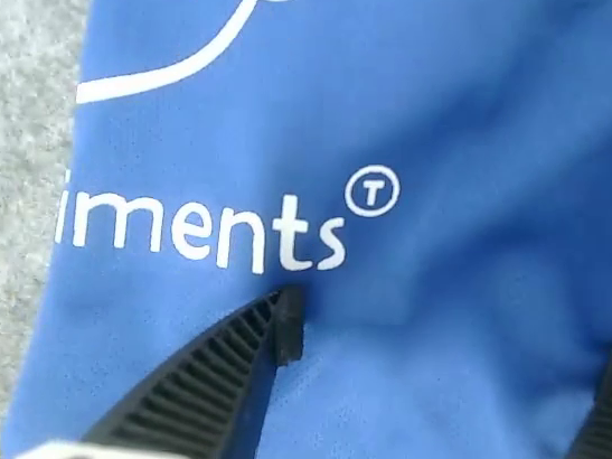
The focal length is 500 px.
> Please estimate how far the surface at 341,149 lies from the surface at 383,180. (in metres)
0.013
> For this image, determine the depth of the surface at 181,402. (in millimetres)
91
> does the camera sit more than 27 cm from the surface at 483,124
no
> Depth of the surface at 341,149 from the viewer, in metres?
0.121
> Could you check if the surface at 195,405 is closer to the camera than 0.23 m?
yes
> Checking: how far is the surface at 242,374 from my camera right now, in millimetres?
100
